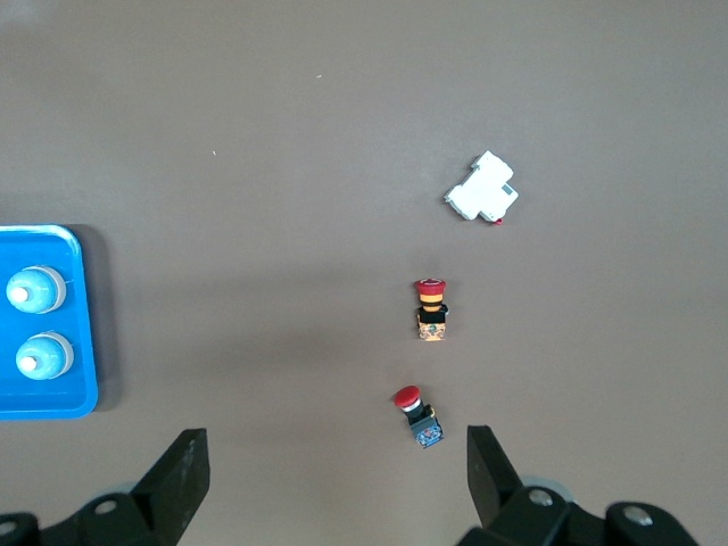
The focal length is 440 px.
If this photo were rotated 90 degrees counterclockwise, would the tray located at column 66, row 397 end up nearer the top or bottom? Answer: bottom
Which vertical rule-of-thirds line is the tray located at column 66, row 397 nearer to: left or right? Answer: left
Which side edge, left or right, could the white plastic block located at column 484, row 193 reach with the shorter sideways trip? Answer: right
